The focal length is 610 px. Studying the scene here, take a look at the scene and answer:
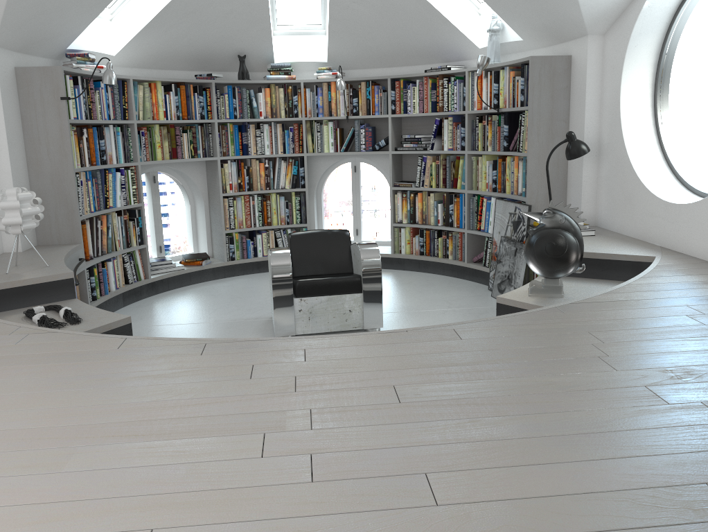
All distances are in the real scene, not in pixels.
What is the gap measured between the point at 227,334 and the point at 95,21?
3.03m

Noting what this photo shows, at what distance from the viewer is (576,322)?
2.58 meters

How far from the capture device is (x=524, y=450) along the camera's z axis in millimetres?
1590

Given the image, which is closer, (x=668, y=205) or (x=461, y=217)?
(x=668, y=205)

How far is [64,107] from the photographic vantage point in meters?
4.65

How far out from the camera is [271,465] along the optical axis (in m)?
1.56

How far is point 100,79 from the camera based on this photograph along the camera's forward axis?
5.45m

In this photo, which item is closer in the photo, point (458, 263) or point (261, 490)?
point (261, 490)

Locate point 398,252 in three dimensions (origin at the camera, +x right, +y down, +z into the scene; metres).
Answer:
(0.49, -0.15, 6.71)

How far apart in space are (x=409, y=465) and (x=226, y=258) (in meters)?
5.26

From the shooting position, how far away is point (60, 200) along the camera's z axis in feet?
15.7

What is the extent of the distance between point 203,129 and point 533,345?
4808 millimetres

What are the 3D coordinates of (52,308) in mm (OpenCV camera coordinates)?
(-1770, 247, 3613)

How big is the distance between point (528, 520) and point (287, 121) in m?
6.02

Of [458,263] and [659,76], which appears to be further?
[458,263]

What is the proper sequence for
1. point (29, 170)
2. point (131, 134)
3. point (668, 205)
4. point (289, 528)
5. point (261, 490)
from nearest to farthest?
point (289, 528)
point (261, 490)
point (668, 205)
point (29, 170)
point (131, 134)

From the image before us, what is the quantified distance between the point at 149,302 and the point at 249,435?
4.31 m

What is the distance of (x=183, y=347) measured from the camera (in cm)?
243

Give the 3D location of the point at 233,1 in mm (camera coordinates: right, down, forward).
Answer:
(-1119, -2449, 5611)

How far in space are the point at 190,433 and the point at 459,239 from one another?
4.79 meters

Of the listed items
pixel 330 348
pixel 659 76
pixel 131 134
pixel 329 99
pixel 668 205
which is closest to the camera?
pixel 330 348

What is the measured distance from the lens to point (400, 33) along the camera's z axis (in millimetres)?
6060

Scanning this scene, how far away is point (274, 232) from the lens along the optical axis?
680cm
